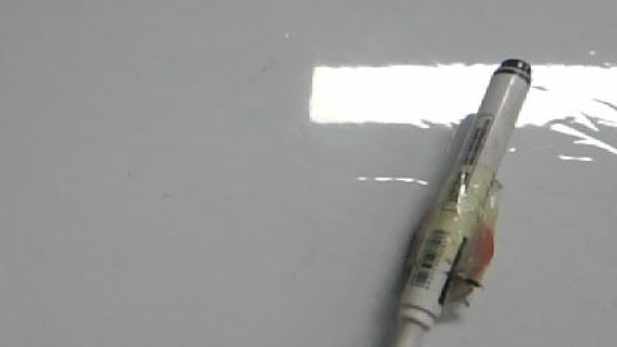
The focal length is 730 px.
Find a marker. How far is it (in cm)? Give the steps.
Location: (451, 253)
Edge pixels: (430, 210), (492, 231)
Size in the image = √((492 − 430)² + (231 − 210)²) = 65 px
True size ≈ 2.6 cm
Depth = focal length × true size ÷ size in the image = 730 × 2.6 ÷ 65 = 29.2 cm
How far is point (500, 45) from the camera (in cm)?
32.2
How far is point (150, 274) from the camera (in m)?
0.285
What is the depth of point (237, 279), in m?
0.286
